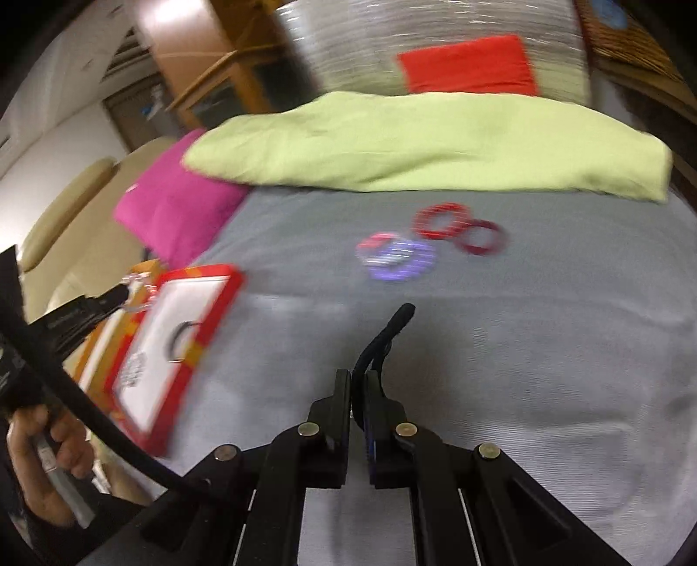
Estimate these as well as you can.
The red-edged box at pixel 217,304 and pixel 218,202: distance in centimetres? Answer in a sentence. That's roughly 29.5 cm.
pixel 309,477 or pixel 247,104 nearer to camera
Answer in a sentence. It's pixel 309,477.
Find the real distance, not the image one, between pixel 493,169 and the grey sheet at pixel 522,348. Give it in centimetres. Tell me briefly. Looks like 24.5 cm.
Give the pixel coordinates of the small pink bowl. This photo doesn't show any small pink bowl.
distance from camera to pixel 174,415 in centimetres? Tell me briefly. Depth: 22.4 cm.
